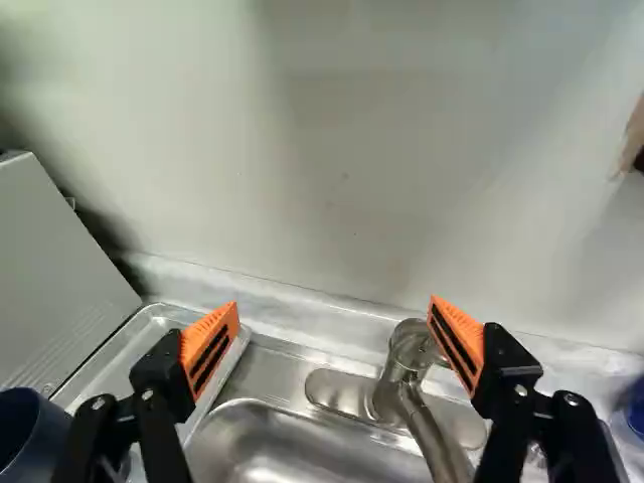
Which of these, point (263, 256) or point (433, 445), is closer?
point (433, 445)

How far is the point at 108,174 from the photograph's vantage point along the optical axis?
1.200 ft

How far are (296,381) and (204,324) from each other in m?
0.296

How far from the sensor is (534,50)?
17.0cm

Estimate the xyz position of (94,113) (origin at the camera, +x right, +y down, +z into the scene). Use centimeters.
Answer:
(-30.9, -17.9, 30.2)

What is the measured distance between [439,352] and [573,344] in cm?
25.3

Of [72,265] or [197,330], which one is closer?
[197,330]

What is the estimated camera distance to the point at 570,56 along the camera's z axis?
0.166 m

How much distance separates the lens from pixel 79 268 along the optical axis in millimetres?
352

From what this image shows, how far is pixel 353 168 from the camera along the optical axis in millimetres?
261

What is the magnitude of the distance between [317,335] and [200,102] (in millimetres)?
380

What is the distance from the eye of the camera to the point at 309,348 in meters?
0.432

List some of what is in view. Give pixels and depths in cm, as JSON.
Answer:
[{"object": "tap", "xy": [406, 380], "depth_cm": 26.1}, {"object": "tray", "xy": [150, 330], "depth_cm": 46.1}]

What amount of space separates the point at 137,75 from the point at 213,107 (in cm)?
9.4

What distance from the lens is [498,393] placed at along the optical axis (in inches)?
4.18

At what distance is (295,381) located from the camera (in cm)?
38.7

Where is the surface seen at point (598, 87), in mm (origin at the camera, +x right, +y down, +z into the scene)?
(201, -123, 171)

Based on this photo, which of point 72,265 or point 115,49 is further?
point 72,265
